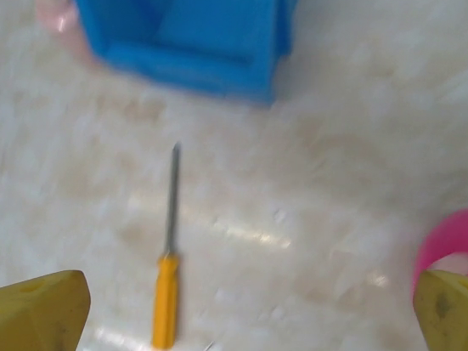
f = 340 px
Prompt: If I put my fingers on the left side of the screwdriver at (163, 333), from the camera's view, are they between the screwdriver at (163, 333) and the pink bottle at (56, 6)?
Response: yes

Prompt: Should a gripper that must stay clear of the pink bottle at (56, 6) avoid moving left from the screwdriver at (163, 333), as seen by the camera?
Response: yes

